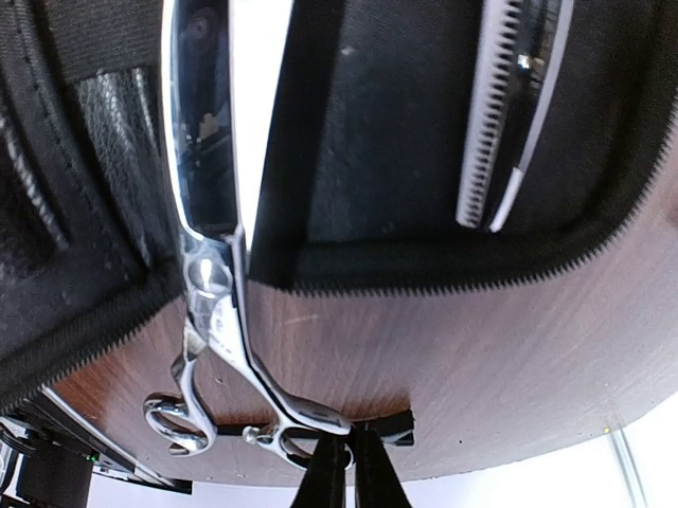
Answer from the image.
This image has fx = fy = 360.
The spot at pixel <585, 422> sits 31 cm from the camera.
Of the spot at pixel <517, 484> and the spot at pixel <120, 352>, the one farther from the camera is the spot at pixel <517, 484>.
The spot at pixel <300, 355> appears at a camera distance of 13 cm.
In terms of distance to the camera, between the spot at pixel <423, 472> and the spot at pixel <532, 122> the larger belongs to the spot at pixel <423, 472>.
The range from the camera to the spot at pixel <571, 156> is 7 cm.
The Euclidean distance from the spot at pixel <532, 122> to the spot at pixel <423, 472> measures 39 cm.
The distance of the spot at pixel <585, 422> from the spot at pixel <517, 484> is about 19 cm.
